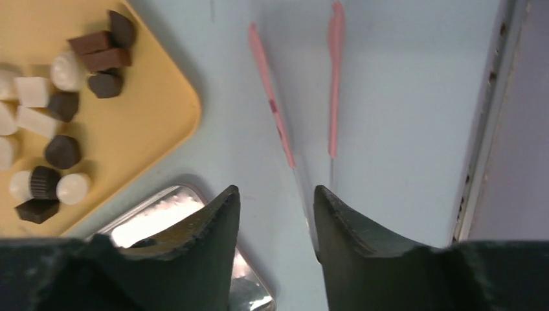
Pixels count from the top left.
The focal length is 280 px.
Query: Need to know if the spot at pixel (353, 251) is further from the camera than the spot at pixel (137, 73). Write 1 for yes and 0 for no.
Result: 0
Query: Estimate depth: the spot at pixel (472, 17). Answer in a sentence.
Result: The range from the camera to the spot at pixel (472, 17) is 236 millimetres.
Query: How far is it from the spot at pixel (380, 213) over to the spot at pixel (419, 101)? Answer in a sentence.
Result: The segment joining the spot at pixel (380, 213) and the spot at pixel (419, 101) has a length of 116 millimetres.
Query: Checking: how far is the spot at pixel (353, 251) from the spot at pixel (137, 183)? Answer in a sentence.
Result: Measured in 3D, the distance from the spot at pixel (353, 251) to the spot at pixel (137, 183) is 282 millimetres.
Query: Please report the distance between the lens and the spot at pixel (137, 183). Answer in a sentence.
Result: The spot at pixel (137, 183) lies at roughly 292 millimetres from the camera.
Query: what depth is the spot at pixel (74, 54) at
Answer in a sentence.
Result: The spot at pixel (74, 54) appears at a camera distance of 254 millimetres.
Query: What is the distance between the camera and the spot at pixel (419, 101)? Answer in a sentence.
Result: The estimated depth of the spot at pixel (419, 101) from the camera is 255 millimetres.
